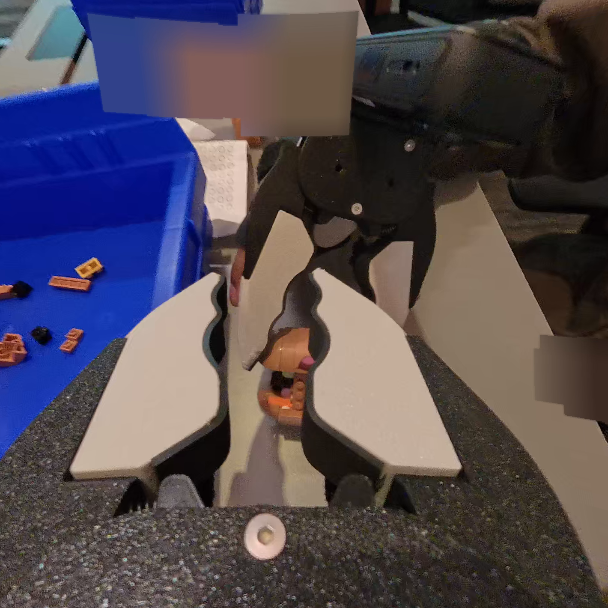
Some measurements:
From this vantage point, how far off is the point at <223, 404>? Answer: 7.3 cm
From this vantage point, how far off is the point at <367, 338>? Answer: 9.5 cm
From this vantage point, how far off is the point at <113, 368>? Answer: 7.9 cm
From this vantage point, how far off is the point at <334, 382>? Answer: 8.1 cm
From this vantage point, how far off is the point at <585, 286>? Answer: 47.8 cm
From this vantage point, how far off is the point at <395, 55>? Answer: 12.2 cm
